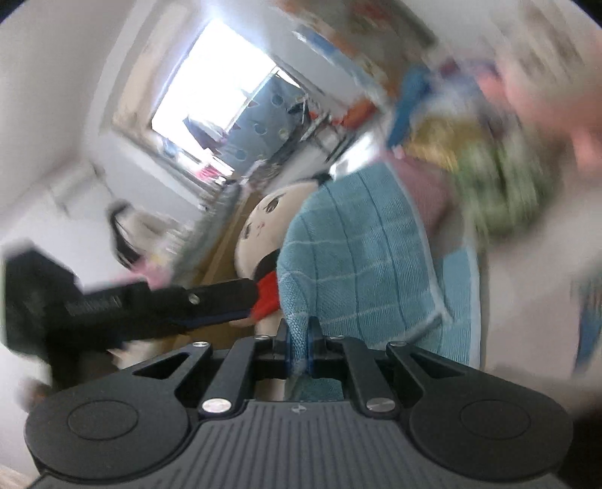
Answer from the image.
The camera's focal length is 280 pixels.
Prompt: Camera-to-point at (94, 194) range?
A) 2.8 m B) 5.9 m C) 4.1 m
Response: A

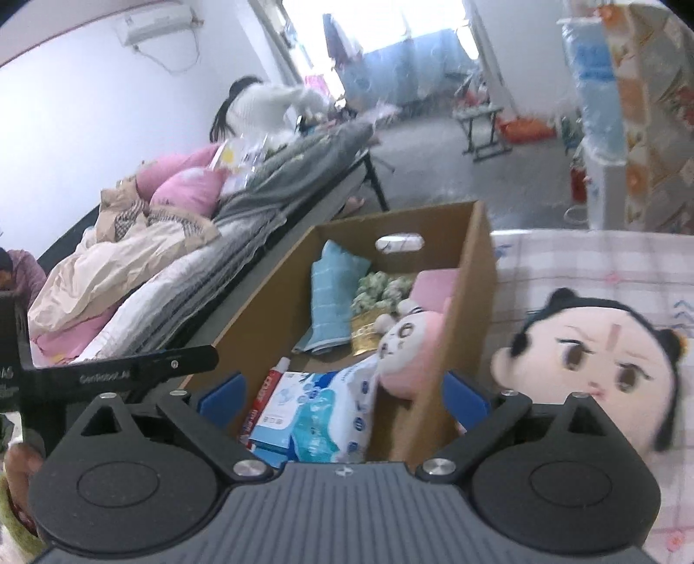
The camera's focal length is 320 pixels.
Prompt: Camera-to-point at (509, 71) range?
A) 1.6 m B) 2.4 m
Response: A

